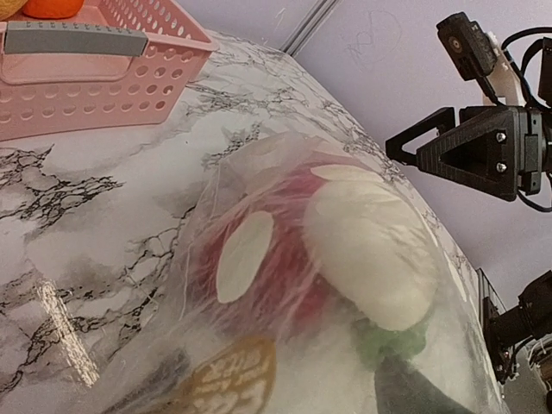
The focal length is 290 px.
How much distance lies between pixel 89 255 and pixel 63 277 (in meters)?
0.019

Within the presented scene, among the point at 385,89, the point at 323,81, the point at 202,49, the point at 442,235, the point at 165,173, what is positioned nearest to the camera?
the point at 202,49

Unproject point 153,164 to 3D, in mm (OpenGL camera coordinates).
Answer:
(-93, 35, -196)

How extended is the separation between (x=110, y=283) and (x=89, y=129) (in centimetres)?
11.9

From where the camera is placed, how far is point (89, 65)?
20.0 cm

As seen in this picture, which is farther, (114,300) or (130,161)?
(130,161)

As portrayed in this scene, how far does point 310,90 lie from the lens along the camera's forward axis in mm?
557

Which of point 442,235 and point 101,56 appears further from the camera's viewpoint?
point 442,235

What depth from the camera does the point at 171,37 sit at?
14.9cm

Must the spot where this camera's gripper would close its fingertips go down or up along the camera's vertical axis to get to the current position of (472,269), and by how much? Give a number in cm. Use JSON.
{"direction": "down", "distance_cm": 7.0}

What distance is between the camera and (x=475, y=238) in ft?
1.842

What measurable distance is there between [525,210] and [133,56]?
2.349 ft

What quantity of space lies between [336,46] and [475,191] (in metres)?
0.477

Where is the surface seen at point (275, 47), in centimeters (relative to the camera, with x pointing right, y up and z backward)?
(-1.5, 41.9, -66.1)

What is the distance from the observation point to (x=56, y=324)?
99 mm

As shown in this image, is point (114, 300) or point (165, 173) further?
point (165, 173)

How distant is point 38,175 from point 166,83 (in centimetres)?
10.9

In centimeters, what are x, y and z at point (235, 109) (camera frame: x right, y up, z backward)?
(-5.2, 11.9, -31.7)

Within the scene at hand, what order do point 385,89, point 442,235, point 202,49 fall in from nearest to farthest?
point 202,49 < point 442,235 < point 385,89

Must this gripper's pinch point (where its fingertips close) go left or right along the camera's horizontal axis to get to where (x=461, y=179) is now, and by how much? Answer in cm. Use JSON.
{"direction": "right", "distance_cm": 12.1}

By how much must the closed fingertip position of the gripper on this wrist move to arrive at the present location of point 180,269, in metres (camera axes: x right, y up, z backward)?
(-0.059, 0.020, -0.067)

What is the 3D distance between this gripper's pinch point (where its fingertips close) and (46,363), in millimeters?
104

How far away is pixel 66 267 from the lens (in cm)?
11.8

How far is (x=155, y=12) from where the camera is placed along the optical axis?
0.700ft

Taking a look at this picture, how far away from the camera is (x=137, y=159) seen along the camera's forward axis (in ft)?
0.619

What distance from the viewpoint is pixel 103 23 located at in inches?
10.27

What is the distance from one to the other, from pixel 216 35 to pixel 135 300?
49.2 cm
